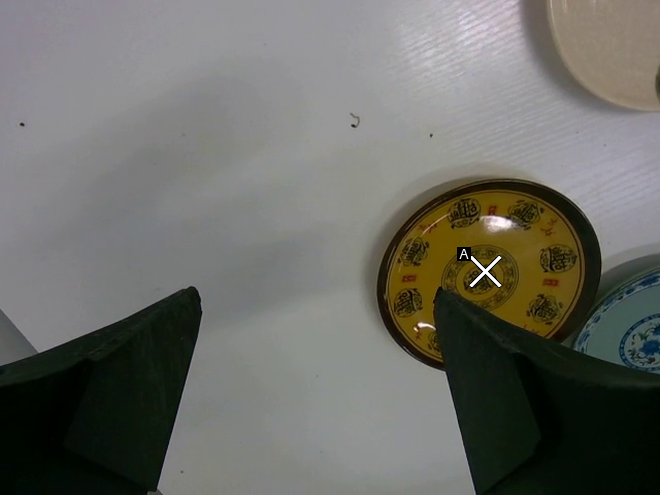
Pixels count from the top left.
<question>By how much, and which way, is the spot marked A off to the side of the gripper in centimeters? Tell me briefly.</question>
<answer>Just about 11.5cm right.</answer>
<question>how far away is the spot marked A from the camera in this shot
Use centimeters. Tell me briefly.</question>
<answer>28.7cm from the camera.</answer>
